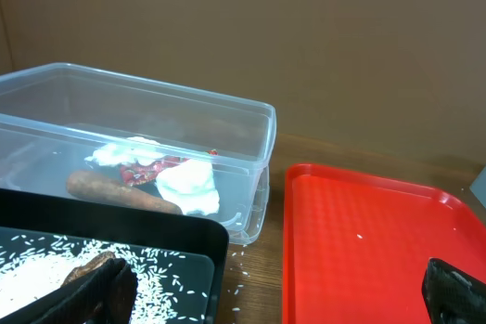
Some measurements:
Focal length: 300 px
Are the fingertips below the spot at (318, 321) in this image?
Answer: No.
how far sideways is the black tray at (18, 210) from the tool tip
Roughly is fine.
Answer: About 10 inches left, I think.
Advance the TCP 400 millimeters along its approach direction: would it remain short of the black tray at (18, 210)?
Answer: no
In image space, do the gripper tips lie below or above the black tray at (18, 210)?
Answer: In the 2D image, the gripper tips are below the black tray at (18, 210).
